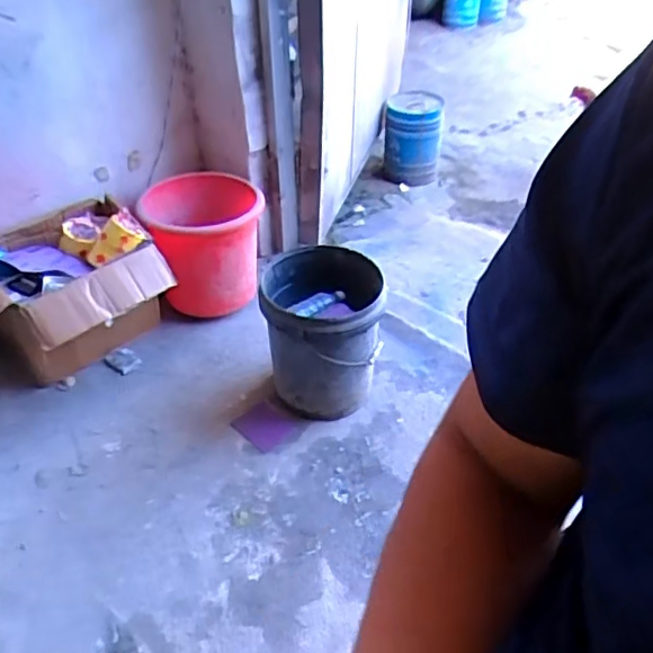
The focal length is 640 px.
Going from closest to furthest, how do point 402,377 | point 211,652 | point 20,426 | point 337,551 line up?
point 211,652, point 337,551, point 20,426, point 402,377

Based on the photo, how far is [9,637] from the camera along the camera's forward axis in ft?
4.266

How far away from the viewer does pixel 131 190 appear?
6.890ft

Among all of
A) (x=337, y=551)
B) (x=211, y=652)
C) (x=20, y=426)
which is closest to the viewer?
(x=211, y=652)

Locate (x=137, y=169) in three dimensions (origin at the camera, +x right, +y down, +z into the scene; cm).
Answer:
(-60.3, -50.2, 203.7)

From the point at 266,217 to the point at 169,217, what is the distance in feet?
1.062

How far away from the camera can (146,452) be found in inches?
64.68

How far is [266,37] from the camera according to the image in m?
1.886

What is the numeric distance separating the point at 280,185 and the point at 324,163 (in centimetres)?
16.5

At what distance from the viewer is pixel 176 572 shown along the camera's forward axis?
140.2 cm

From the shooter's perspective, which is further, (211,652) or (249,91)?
(249,91)

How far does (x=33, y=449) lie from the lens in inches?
64.15

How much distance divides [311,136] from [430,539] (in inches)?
81.09

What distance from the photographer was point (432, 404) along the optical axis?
6.055ft

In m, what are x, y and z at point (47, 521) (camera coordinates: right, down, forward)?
(-0.652, 0.457, 1.491)

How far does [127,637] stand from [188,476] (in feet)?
1.343

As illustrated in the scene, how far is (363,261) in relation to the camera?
1674 mm

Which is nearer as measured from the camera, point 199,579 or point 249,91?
point 199,579

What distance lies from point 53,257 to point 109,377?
0.376 meters

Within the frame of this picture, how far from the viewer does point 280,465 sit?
1626 mm

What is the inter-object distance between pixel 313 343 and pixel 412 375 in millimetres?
531

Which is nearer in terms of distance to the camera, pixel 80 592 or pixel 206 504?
pixel 80 592

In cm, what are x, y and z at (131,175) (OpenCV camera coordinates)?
(-62.9, -48.8, 205.2)
